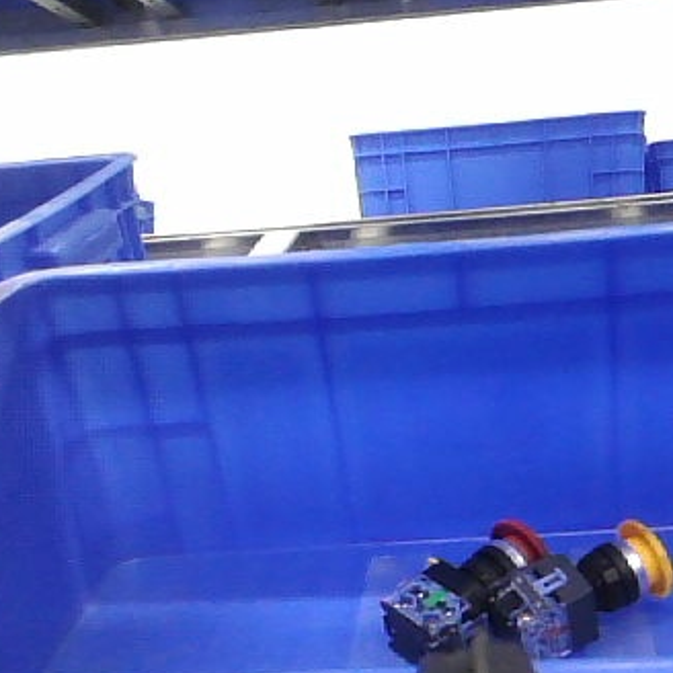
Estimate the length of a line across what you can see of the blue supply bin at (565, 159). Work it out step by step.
Real size ≈ 42.0 cm
Edges: (357, 177), (643, 151)
Size in pixels = √((643 - 357)² + (177 - 151)²) = 287 px
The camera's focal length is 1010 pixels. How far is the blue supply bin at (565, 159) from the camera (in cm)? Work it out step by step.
Distance = focal length × real size / size in pixels = 1010 × 42.0 / 287 = 147.8 cm
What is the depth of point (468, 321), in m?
0.48
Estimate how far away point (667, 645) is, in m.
0.45
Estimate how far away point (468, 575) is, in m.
0.46
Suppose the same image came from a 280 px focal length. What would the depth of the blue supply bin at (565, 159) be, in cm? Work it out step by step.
Distance = focal length × real size / size in pixels = 280 × 42.0 / 287 = 41.0 cm
